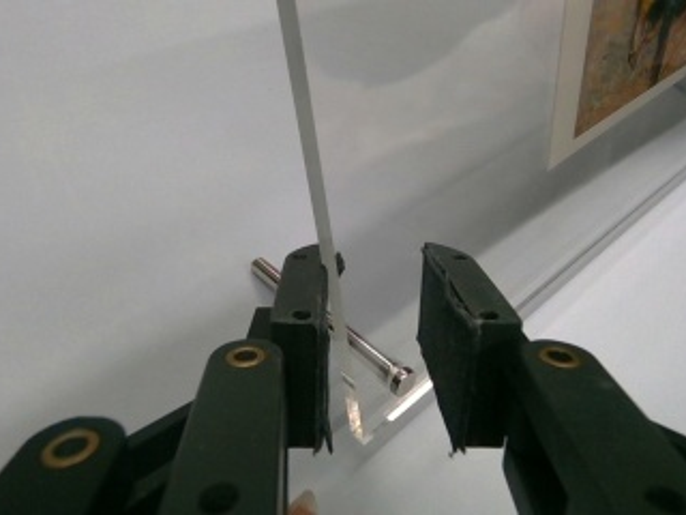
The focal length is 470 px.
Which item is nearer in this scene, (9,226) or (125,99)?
(9,226)

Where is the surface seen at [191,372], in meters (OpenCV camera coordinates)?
(-0.045, 0.034, 0.137)

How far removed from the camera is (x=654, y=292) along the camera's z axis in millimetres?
190

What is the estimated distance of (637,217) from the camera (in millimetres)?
214

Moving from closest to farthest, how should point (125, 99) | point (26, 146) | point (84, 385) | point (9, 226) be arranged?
1. point (84, 385)
2. point (9, 226)
3. point (26, 146)
4. point (125, 99)

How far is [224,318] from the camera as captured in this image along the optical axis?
0.149m

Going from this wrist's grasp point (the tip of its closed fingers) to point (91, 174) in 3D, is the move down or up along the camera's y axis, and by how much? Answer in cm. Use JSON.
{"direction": "up", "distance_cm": 3.9}

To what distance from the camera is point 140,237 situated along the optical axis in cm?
16.2

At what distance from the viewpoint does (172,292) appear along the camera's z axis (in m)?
0.152

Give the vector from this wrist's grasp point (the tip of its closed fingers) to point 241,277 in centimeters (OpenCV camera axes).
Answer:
(-4.1, -0.1, 4.6)

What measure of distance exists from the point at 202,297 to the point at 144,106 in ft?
0.342

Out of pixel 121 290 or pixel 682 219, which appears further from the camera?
pixel 682 219

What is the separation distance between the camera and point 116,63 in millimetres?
219

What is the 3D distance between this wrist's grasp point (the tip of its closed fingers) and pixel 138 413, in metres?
0.074

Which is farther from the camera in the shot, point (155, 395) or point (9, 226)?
point (9, 226)

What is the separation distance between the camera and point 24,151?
17.6 centimetres

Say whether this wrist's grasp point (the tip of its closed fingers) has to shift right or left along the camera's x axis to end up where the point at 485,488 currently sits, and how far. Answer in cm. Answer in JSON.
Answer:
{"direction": "right", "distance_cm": 3.4}

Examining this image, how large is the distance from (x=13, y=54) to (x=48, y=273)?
5.09 inches

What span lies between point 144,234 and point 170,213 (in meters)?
0.013

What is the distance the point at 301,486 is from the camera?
125 millimetres

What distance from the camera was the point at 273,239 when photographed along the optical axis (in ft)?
0.565

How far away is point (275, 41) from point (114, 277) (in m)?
0.165

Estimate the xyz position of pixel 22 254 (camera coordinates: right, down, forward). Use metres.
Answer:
(-0.107, -0.001, 0.150)

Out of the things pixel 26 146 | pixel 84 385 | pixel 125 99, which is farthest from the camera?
pixel 125 99

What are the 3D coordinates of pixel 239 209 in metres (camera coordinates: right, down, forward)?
(-0.040, -0.019, 0.178)

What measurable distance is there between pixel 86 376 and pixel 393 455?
9.1 cm

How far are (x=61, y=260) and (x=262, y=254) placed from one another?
0.219 ft
